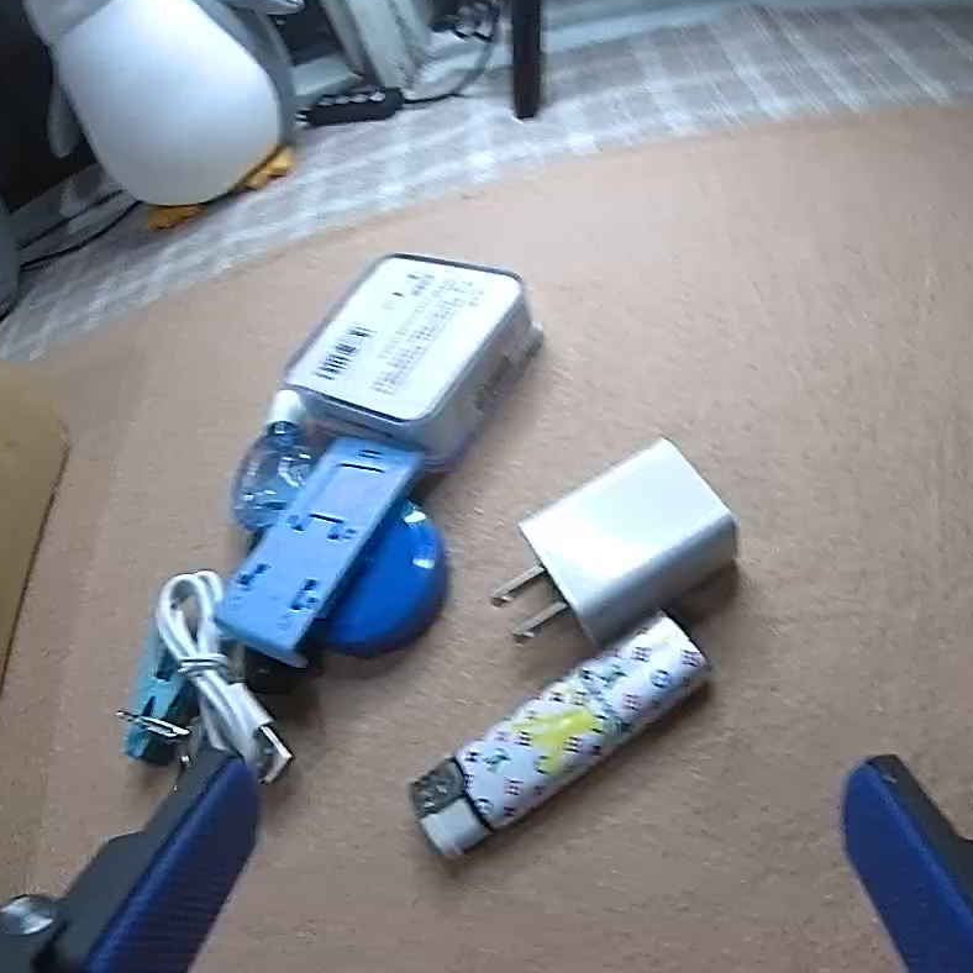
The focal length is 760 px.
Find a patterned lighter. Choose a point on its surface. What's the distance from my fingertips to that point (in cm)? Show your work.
Where the fingertips would meet: pixel (554, 755), depth ≈ 12.9 cm
Patterned lighter: pixel (563, 736), depth ≈ 18.3 cm
Forward = object depth − fingertip depth = 18.3 − 12.9 = 5.4 cm
Right of the fingertips ≈ 0.3 cm
Down from the fingertips ≈ 1.0 cm
Distance = √(forward² + right² + down²) = √(5.4² + 0.3² + 1.0²) = 5.5 cm
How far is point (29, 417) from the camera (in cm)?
28.1
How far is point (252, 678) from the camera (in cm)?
21.1
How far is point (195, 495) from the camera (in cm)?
27.2
